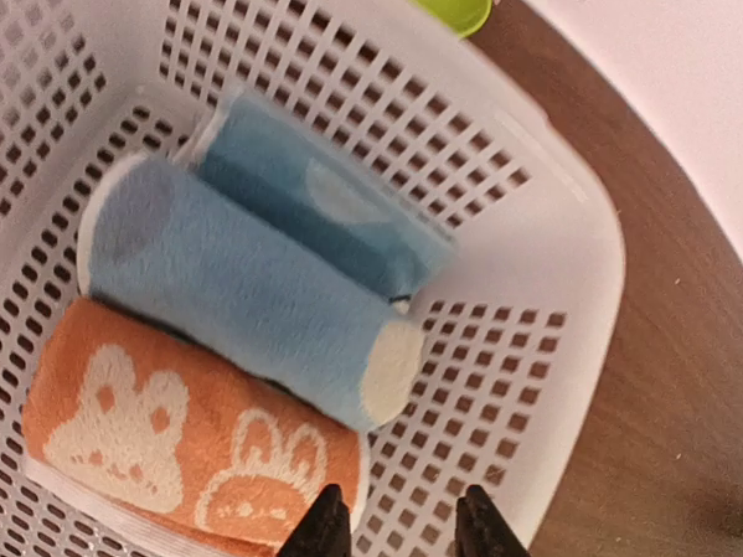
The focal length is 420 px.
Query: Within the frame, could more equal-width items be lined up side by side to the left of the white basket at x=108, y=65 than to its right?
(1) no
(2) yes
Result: (1)
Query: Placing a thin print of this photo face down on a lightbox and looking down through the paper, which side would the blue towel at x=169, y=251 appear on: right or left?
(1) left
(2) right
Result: (2)
